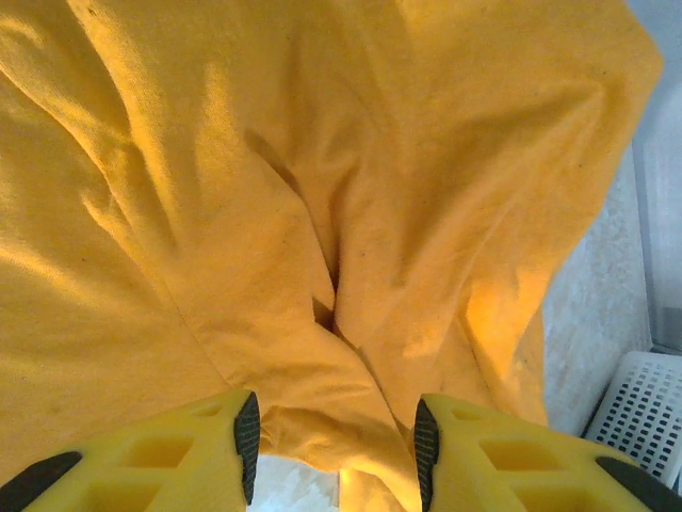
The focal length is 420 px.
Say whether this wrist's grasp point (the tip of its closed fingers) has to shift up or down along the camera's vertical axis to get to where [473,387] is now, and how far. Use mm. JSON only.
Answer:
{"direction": "down", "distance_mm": 63}

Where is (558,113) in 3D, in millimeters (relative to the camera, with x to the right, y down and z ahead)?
(110, -71, 202)

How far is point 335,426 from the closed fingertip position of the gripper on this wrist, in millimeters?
138

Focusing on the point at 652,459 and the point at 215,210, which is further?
the point at 652,459

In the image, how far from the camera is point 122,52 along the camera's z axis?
123mm

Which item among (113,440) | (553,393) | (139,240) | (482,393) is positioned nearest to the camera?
(113,440)

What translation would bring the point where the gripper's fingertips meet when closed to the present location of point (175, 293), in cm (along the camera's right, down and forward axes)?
(-5.9, -2.2, 6.0)

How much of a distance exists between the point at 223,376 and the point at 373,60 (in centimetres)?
15.1

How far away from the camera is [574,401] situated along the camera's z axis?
0.525m

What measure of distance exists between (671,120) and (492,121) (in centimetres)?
35.3

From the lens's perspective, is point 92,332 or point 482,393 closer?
point 92,332

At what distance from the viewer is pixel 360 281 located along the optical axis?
20.0 cm

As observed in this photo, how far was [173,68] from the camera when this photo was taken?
0.429ft

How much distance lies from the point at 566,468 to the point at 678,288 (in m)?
0.745

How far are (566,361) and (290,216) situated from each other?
429 mm

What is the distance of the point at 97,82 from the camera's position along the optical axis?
4.92 inches

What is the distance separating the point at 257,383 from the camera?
0.623 feet

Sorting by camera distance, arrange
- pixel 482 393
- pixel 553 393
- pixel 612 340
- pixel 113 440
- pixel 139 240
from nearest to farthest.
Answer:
1. pixel 113 440
2. pixel 139 240
3. pixel 482 393
4. pixel 553 393
5. pixel 612 340

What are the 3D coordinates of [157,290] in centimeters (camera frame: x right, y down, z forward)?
(-6.4, 1.1, 15.2)

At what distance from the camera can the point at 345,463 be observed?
0.227m

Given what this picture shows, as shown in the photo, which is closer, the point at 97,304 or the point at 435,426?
the point at 435,426

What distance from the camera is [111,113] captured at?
0.129 meters

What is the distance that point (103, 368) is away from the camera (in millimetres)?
152

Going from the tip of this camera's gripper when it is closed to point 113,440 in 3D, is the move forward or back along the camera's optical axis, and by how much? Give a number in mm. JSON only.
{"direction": "back", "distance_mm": 26}

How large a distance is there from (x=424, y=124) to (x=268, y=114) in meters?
0.083

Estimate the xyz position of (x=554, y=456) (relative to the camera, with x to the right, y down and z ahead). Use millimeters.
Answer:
(35, 31, 65)

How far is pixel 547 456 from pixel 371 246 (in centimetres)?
13.8
